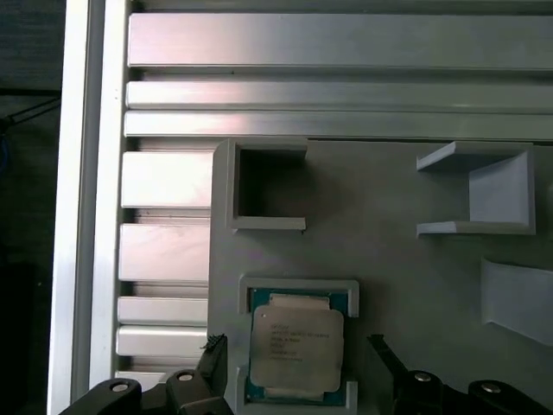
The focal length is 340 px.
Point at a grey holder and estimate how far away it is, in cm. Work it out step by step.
Pixel: (499, 168)
Opposite edges: (475, 141), (476, 233)
Apparent size = √((476 - 475)² + (233 - 141)²) = 92 px
Actual size ≈ 3.8 cm
Depth = focal length · actual size / apparent size = 340 · 3.8 / 92 = 14.0 cm
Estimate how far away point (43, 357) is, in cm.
100.4
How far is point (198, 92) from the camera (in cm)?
19.1
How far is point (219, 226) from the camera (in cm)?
18.0
